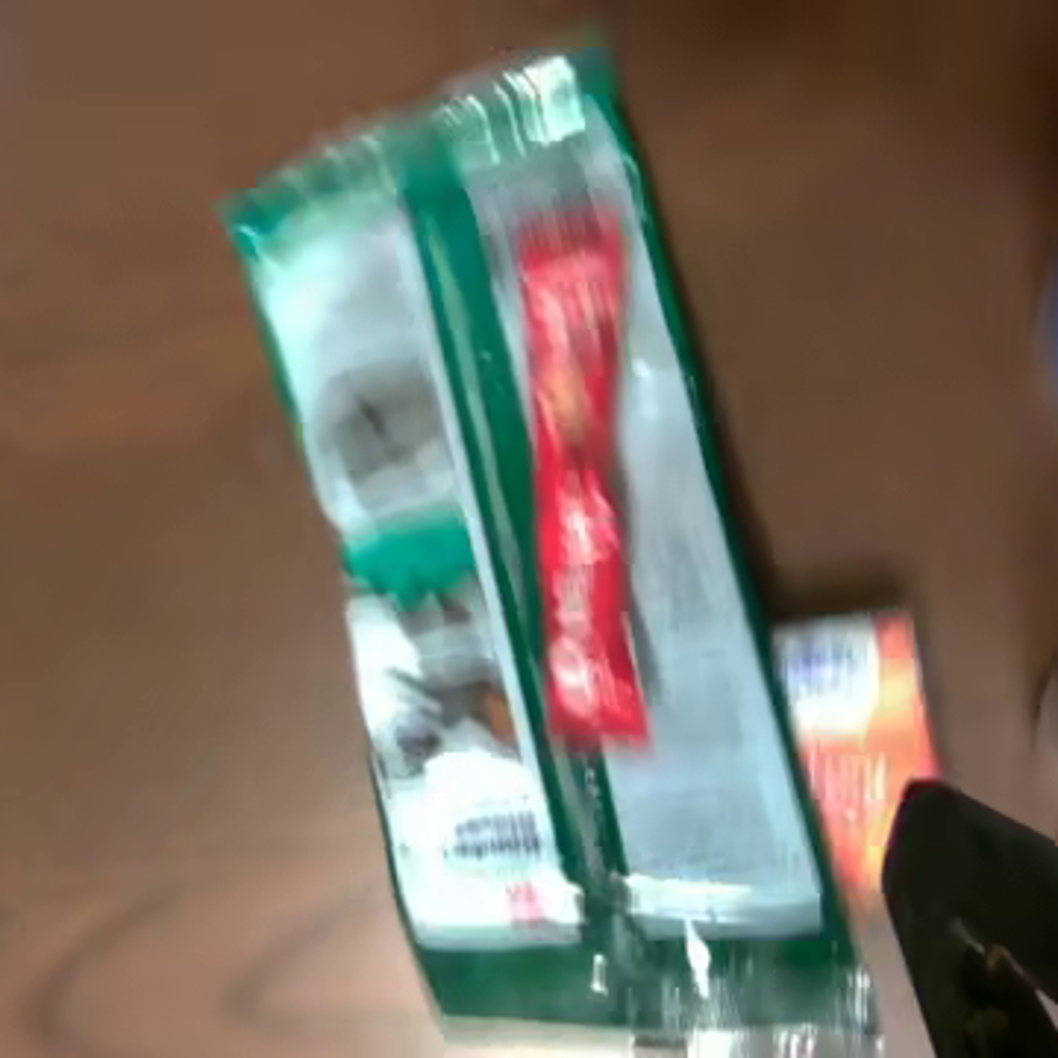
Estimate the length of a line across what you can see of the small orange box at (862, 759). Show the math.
Actual span ≈ 3.5 cm
Endpoints: (805, 770), (932, 747)
Span in pixels = √((932 − 805)² + (770 − 747)²) = 129 px
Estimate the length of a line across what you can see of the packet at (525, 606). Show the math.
Actual span ≈ 11.9 cm
Endpoints: (353, 653), (739, 548)
Span in pixels = √((739 − 353)² + (653 − 548)²) = 400 px
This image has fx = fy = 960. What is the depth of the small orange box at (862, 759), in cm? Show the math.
Distance = focal length × actual span ÷ span in pixels = 960 × 3.5 ÷ 129 = 26.0 cm
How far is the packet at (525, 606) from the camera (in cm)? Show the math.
Distance = focal length × actual span ÷ span in pixels = 960 × 11.9 ÷ 400 = 28.6 cm
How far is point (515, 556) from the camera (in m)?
0.287
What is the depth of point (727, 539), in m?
0.272
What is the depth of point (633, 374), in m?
0.283
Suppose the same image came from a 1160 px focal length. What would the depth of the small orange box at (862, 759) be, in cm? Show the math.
Distance = focal length × actual span ÷ span in pixels = 1160 × 3.5 ÷ 129 = 31.5 cm
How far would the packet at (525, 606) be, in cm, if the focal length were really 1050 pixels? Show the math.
Distance = focal length × actual span ÷ span in pixels = 1050 × 11.9 ÷ 400 = 31.2 cm
